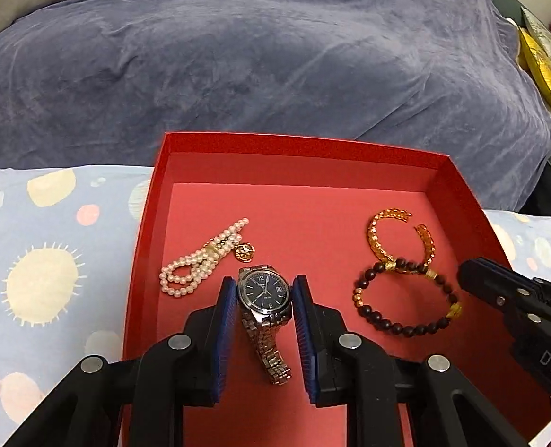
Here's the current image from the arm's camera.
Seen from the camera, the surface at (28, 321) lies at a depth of 13 centimetres.
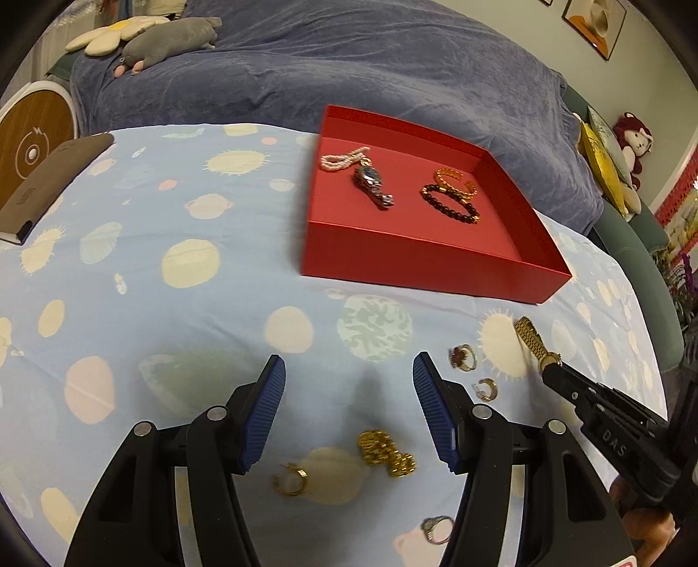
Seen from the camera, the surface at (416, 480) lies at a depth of 12 centimetres.
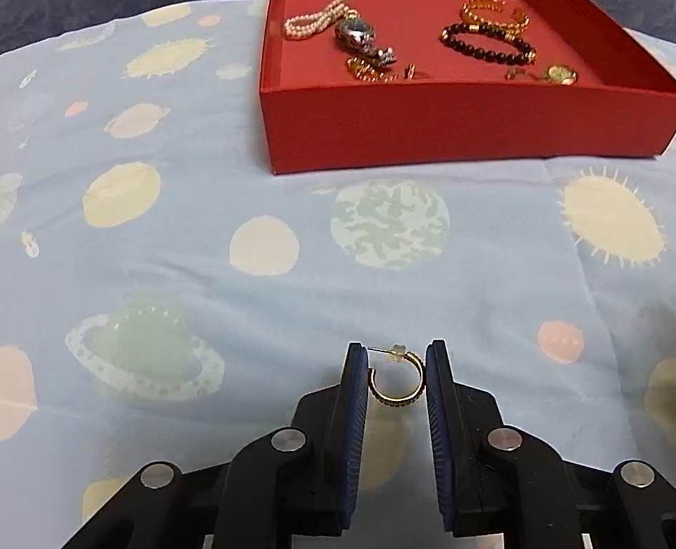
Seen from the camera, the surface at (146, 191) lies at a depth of 20 centimetres.
